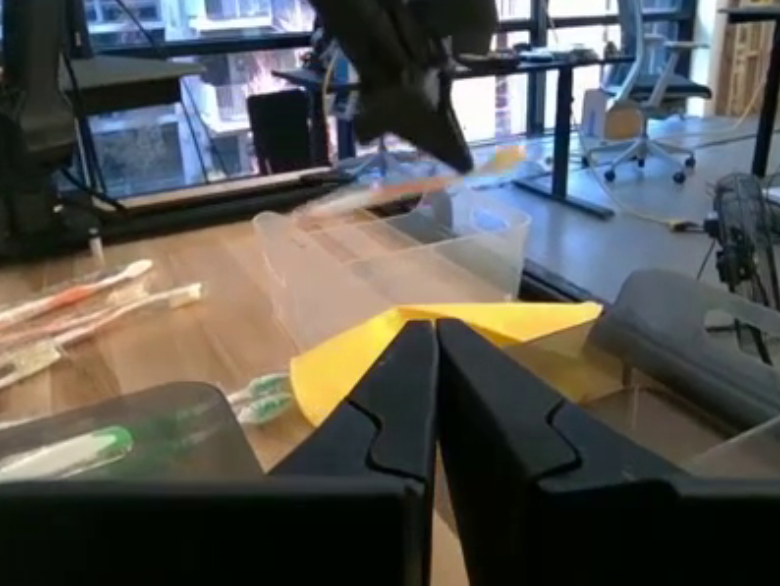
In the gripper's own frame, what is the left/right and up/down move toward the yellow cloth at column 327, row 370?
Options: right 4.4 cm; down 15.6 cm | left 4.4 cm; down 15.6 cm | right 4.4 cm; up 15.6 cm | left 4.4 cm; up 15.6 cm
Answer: left 4.4 cm; down 15.6 cm
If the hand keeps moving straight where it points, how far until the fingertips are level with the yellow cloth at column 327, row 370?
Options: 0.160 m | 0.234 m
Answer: 0.234 m
